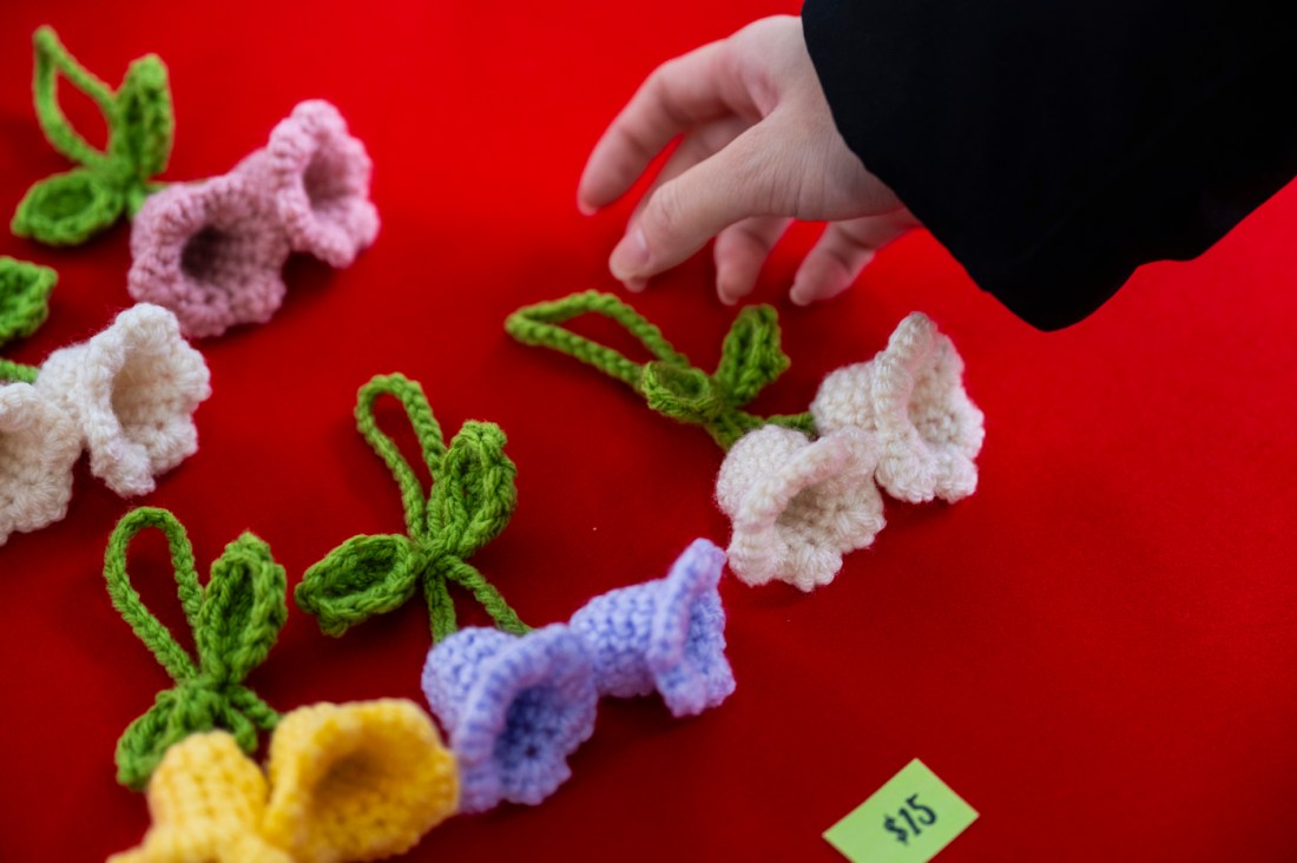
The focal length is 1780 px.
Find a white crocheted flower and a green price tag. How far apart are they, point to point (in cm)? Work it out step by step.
White crocheted flower: at (131, 396), depth ≈ 49.8 cm
Green price tag: at (903, 821), depth ≈ 44.7 cm
Gap in the image plane ≈ 23.5 cm
Depth gap = 49.8 − 44.7 = 5.1 cm
Total distance = √(gap in the image plane² + depth gap²) = √(23.5² + 5.1²) = 24.0 cm
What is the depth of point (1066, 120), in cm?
44.8
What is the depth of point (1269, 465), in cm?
52.3
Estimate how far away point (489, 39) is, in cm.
64.5
